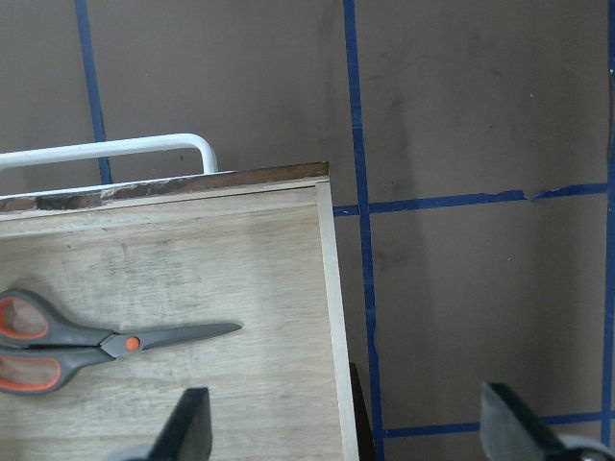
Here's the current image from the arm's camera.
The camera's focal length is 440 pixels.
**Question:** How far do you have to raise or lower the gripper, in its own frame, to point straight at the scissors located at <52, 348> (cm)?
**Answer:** Down: 4.6 cm.

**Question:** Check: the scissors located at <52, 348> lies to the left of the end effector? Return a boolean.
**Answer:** True

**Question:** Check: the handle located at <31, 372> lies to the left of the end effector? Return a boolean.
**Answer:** True

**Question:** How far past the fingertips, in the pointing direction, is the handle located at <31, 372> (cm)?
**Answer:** Approx. 17.2 cm.

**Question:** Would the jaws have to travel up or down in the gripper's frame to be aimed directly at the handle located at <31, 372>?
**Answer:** Down.

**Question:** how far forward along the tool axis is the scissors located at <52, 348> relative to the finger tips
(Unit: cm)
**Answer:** Approx. 17.1 cm.

